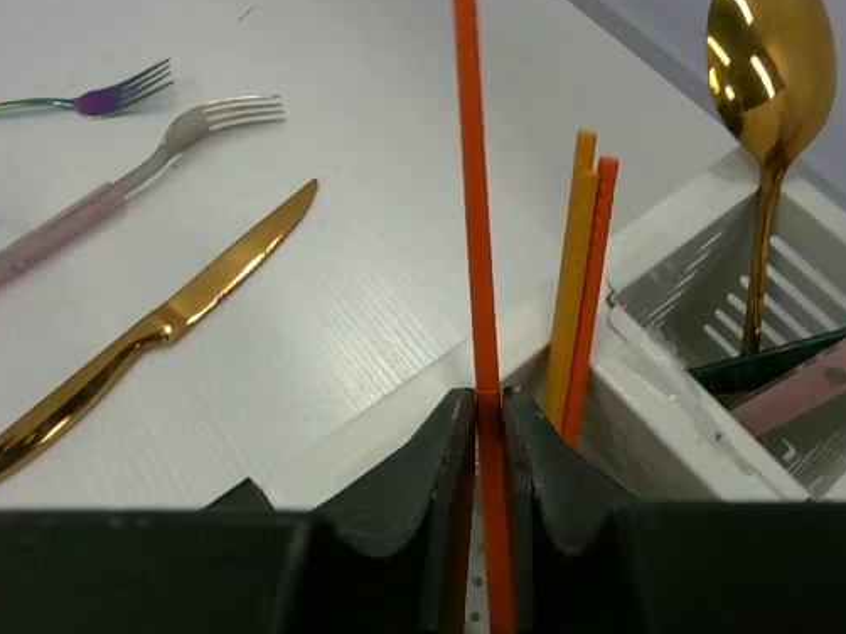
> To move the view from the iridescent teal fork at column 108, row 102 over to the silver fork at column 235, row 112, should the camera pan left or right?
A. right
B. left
A
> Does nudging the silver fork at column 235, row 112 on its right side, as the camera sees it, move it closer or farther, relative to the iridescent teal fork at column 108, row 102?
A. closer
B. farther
A
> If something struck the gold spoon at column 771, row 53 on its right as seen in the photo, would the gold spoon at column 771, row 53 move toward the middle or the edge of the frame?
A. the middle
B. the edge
A
